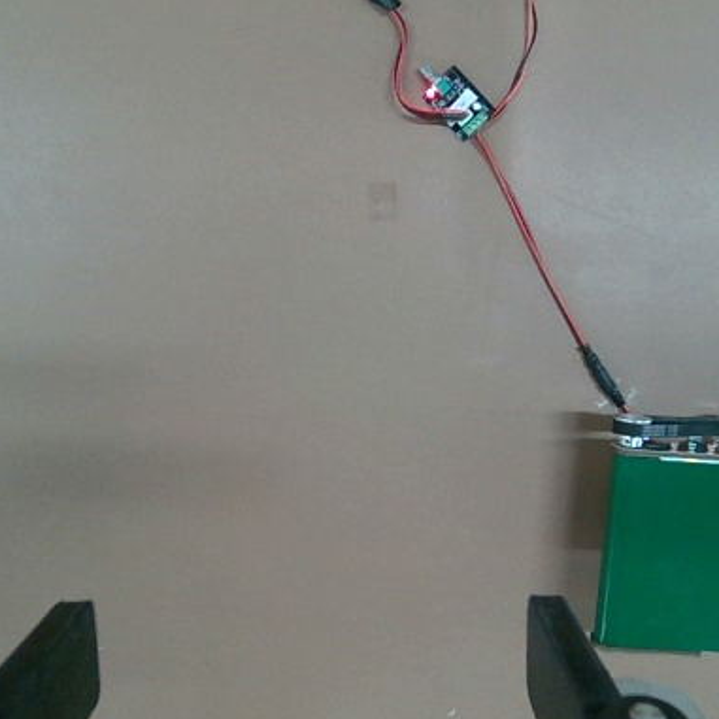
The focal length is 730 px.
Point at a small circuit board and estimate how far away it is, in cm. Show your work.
Position in the image: (451, 93)
Edge pixels: (425, 69), (481, 125)
Span in the image = sqrt((481 - 425)^2 + (125 - 69)^2) = 79 px
Physical span ≈ 6.2 cm
Depth = focal length * physical span / span in the image = 730 * 6.2 / 79 = 57.3 cm
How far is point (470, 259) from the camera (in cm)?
58.9
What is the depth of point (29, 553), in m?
0.60
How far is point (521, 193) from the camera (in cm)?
58.4
